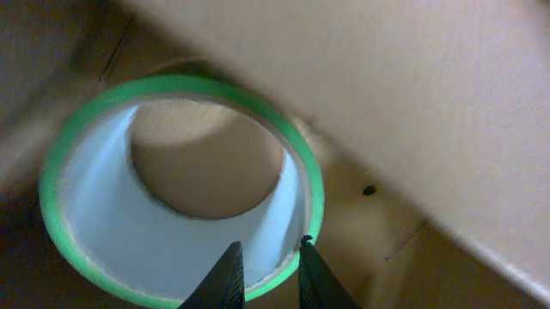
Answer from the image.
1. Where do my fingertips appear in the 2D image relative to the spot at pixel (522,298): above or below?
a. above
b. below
a.
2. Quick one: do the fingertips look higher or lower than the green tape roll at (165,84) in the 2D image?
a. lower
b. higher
a.
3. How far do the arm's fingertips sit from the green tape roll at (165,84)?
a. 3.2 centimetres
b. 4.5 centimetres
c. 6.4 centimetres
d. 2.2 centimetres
c.
